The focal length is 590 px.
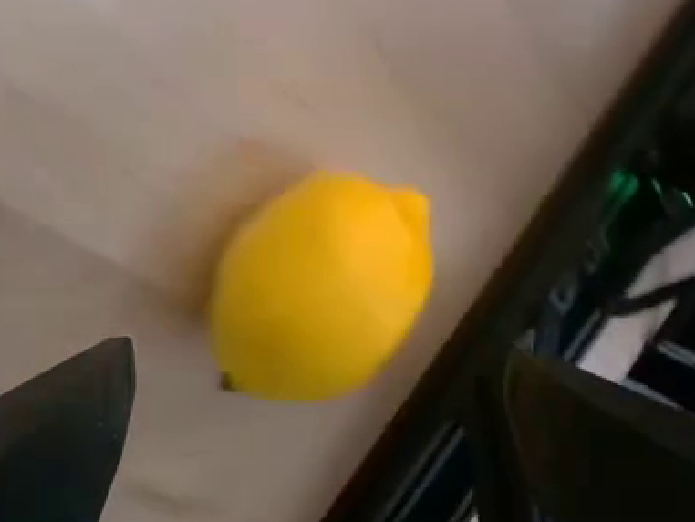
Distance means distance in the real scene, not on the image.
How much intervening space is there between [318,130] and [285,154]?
0.53 inches

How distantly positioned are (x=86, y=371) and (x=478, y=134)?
0.18 metres

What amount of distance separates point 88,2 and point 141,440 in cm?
13.5

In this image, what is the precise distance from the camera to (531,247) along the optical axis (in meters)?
0.27

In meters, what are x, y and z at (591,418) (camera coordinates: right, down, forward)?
(0.034, 0.022, 0.087)

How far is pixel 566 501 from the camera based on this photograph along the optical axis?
0.09 meters

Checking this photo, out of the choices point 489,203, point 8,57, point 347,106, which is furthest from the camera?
point 489,203

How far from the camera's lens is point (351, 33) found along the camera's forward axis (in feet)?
0.59

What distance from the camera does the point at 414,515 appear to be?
0.914ft

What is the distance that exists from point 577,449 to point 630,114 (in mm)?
219

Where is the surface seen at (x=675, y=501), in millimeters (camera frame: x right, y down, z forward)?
(38, 28, 73)

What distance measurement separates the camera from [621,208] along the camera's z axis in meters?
0.27

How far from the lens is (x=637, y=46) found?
27.0 centimetres

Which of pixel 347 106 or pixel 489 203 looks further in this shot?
pixel 489 203

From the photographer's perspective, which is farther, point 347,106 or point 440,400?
point 440,400

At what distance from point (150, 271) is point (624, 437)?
130 mm

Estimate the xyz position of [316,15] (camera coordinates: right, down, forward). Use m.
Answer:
(-0.009, -0.071, 0.171)

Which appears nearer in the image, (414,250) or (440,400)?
(414,250)

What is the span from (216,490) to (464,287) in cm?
13.2

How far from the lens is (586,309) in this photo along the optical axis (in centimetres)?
28.1

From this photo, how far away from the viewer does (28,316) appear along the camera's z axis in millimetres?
151

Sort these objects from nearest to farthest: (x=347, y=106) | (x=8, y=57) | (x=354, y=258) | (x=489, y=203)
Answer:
(x=8, y=57)
(x=354, y=258)
(x=347, y=106)
(x=489, y=203)

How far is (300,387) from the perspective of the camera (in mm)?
165
